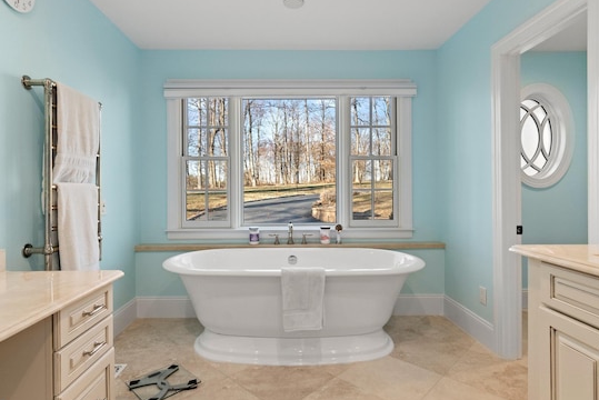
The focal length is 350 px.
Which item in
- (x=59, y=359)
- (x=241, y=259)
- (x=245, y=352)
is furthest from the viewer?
(x=241, y=259)

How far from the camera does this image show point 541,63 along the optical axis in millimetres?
3450

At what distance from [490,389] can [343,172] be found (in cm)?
199

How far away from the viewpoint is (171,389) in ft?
6.59

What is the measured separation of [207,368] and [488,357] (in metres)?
1.89

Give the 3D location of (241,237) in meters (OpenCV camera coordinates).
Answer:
(-0.55, 0.35, 3.28)

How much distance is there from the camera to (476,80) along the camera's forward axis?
2716mm

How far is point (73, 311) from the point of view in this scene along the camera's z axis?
1.30 meters

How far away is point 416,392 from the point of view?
204cm

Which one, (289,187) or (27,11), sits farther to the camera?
(289,187)

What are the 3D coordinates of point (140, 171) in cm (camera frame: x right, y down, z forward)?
(-148, -26, 318)

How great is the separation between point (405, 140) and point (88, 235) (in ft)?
8.93

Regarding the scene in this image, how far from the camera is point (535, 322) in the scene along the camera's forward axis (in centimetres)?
141

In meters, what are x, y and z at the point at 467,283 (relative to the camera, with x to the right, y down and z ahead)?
(1.35, 0.67, 2.91)

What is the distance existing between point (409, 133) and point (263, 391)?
2.50 meters

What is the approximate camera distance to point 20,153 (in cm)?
175

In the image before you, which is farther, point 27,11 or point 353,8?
point 353,8

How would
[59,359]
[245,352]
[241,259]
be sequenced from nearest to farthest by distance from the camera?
[59,359] < [245,352] < [241,259]

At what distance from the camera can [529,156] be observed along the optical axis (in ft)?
12.0

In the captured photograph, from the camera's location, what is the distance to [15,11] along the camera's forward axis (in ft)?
5.51

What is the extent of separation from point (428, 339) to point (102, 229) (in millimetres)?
2598

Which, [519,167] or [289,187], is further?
[289,187]

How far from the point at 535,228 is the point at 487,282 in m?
1.32
